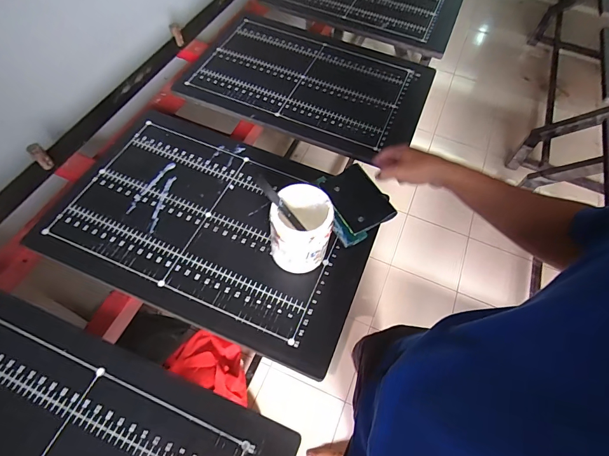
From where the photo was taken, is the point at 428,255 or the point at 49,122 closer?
the point at 49,122

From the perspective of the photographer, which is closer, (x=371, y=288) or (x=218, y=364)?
(x=218, y=364)

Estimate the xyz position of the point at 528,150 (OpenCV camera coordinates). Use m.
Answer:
(1.225, -0.422, 1.975)

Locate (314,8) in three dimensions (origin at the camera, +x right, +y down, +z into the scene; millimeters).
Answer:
(35, -723, 1190)

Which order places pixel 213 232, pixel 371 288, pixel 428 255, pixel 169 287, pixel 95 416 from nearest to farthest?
pixel 95 416, pixel 169 287, pixel 213 232, pixel 371 288, pixel 428 255

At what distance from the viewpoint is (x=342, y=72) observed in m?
0.998

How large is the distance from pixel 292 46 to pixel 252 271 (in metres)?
0.716

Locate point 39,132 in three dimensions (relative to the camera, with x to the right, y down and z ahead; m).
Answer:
(-0.580, -0.209, 0.791)

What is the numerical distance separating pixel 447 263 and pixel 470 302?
227mm

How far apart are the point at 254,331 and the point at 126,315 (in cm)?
25.2

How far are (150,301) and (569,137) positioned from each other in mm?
2136

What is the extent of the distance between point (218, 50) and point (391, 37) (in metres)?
0.532

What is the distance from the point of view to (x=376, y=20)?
1174mm

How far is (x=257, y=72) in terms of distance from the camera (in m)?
0.973

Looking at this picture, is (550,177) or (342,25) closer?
(342,25)

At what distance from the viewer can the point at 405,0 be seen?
1.223 metres

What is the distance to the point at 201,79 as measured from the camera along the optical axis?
950 millimetres

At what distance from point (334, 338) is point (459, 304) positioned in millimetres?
1192

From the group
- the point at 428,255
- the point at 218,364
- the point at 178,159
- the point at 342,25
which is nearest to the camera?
the point at 178,159

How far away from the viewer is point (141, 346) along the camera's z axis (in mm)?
1172

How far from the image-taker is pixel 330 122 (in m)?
0.892

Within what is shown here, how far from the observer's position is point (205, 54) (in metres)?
1.003

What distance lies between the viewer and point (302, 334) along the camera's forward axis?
0.610m
